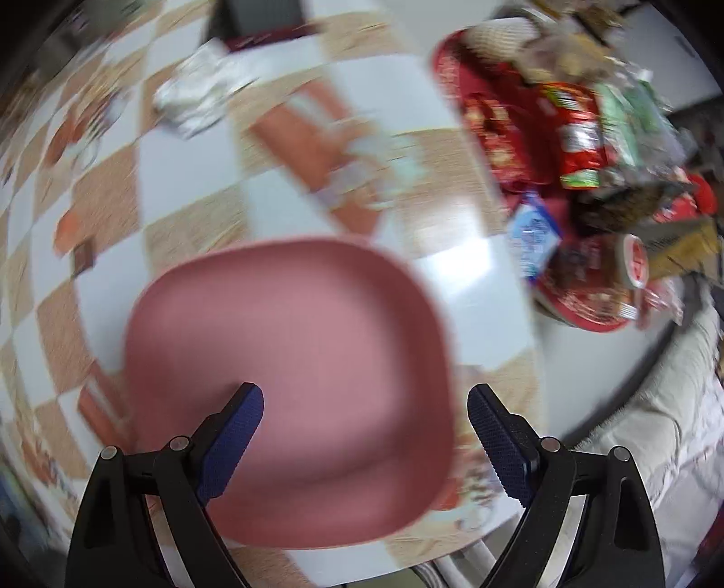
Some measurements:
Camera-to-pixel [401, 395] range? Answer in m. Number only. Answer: 0.143
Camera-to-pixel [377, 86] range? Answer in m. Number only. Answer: 0.157
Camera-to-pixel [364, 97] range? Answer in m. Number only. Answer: 0.156
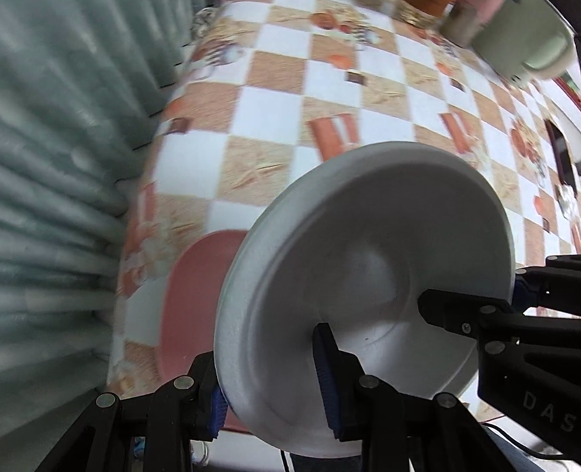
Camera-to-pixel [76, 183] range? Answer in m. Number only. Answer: 0.413
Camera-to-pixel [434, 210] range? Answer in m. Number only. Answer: 0.105
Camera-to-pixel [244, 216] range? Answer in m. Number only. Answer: 0.188
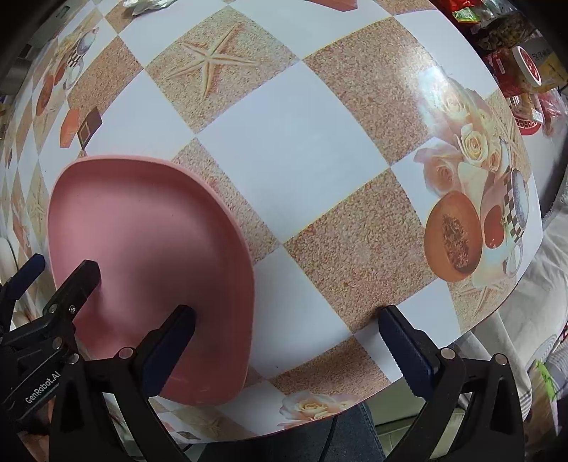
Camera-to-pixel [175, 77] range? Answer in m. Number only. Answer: 0.085
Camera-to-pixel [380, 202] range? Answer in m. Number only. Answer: 0.100
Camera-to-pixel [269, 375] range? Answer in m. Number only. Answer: 0.133
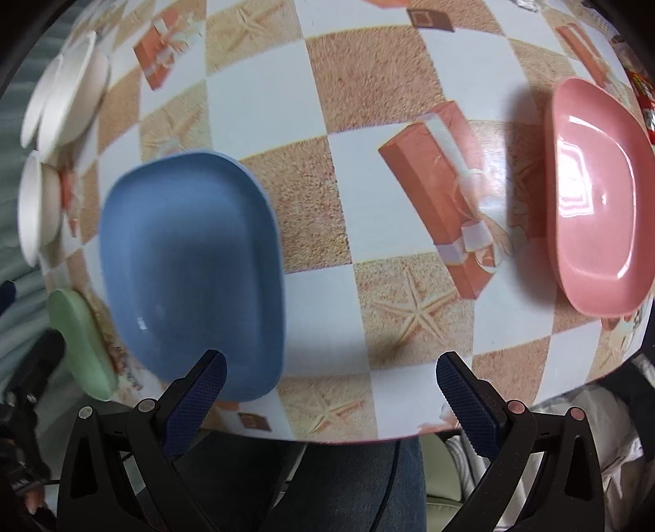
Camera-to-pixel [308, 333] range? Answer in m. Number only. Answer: 0.155
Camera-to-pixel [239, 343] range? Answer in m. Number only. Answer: 0.164
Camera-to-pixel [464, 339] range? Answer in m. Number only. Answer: 0.141
